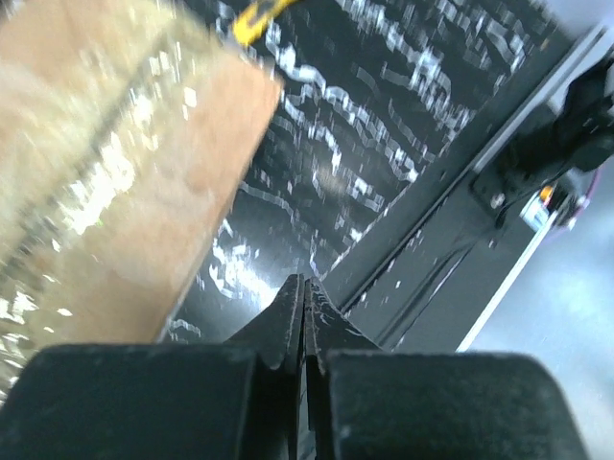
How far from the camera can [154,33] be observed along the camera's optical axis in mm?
150

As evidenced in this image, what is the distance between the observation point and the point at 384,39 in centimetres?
46.2

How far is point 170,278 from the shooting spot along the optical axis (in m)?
0.148

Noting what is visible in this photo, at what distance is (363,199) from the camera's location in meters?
0.413

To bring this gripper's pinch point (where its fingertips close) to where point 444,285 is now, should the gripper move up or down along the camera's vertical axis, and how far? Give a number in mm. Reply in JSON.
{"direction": "down", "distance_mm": 39}

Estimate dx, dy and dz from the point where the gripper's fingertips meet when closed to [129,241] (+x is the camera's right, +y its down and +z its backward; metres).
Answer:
(-0.065, -0.016, 0.009)

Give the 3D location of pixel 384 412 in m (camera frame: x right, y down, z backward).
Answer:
(0.006, 0.015, -0.030)

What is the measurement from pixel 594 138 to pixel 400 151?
0.189 metres

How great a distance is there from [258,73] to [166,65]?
0.037 meters

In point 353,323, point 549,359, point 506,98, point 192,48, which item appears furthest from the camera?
point 506,98

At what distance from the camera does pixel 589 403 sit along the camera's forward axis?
0.452 m

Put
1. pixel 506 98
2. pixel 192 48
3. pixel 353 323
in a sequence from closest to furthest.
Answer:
pixel 192 48 < pixel 353 323 < pixel 506 98

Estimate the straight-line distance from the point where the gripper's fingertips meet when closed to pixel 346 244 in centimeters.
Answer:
25.2

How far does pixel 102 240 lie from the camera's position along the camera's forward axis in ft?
0.449

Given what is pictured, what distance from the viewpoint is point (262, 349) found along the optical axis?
0.248ft

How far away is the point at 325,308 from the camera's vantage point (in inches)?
4.14

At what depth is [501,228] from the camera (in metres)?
0.455

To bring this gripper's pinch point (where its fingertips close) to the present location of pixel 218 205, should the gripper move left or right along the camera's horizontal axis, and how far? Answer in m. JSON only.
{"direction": "left", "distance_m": 0.035}

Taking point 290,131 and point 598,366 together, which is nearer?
point 290,131

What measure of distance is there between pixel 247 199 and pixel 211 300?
10.4 centimetres

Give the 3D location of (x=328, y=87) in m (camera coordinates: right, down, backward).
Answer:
(0.023, -0.167, -0.426)

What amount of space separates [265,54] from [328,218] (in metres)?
0.195

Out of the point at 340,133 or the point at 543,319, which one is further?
the point at 543,319

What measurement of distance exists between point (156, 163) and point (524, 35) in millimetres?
607

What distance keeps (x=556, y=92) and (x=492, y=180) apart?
0.211 m

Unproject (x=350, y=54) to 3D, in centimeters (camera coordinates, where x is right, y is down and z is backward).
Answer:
(5.0, -21.4, -44.4)
